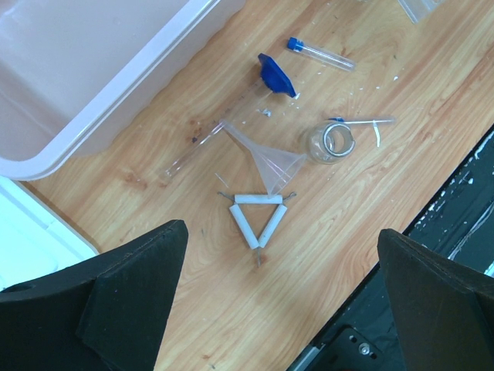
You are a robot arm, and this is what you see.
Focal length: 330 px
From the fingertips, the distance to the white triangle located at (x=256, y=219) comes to 0.24m.
